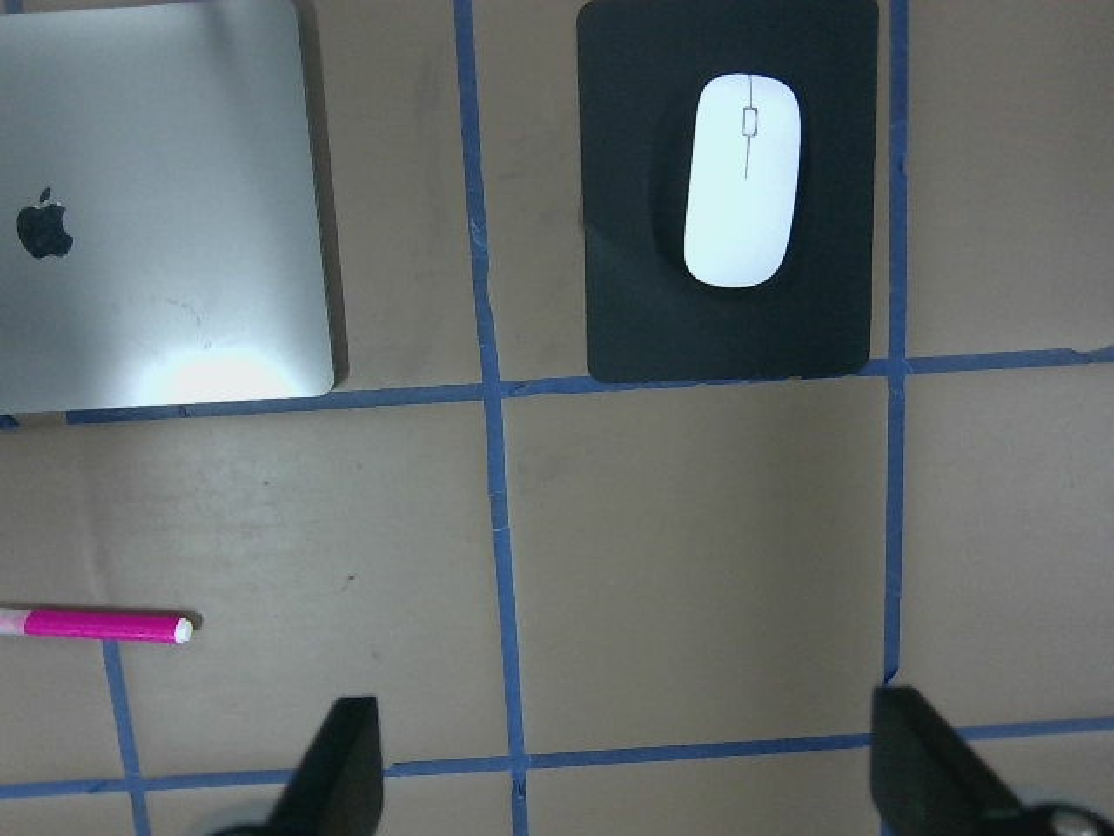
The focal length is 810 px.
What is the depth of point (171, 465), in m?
0.48
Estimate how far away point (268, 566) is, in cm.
49.2
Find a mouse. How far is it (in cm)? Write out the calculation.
Position in the image: (740, 204)
Edges: (732, 286), (754, 75)
Size in the image = √((754 - 732)² + (286 - 75)²) = 212 px
True size ≈ 11.2 cm
Depth = focal length × true size / size in the image = 810 × 11.2 / 212 = 42.8 cm
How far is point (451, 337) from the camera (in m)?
0.47
